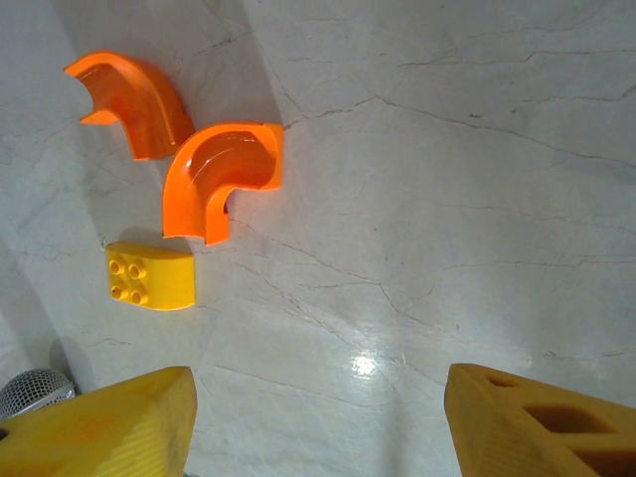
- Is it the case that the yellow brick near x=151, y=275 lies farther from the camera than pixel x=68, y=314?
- no
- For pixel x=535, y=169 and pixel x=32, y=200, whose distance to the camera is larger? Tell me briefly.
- Pixel x=32, y=200 is farther.
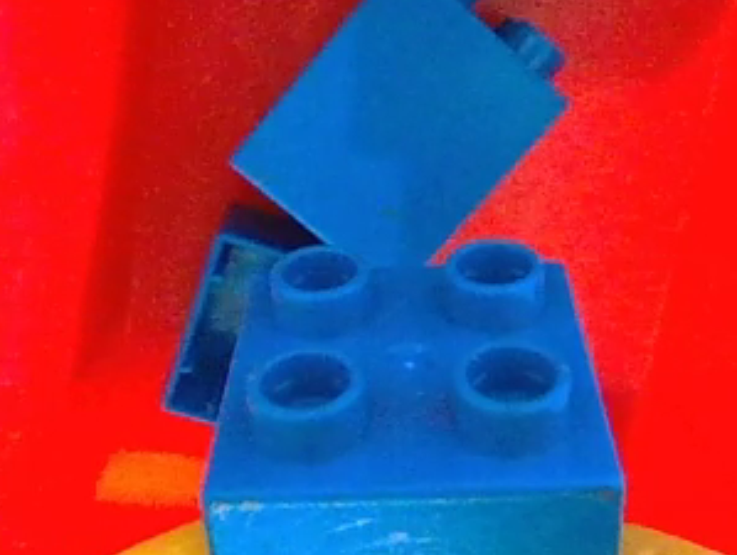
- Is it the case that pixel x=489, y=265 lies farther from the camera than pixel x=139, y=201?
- no
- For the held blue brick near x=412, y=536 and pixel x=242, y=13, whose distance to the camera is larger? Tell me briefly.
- Pixel x=242, y=13 is farther.
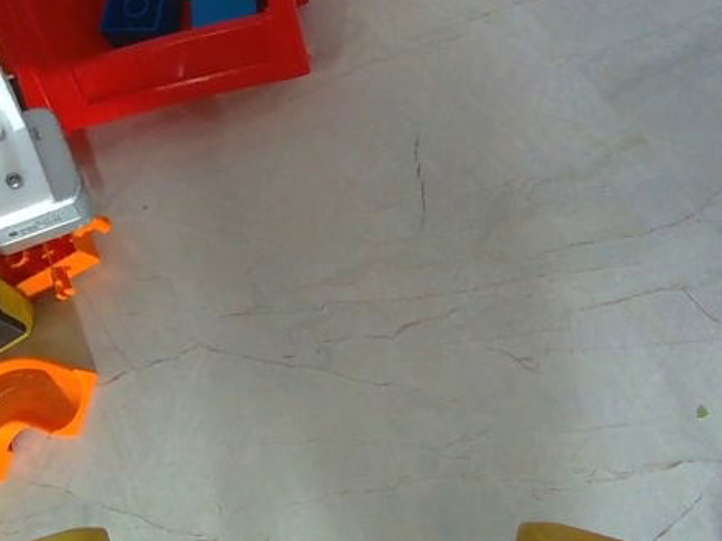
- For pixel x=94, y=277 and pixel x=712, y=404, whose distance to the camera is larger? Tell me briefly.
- Pixel x=94, y=277 is farther.
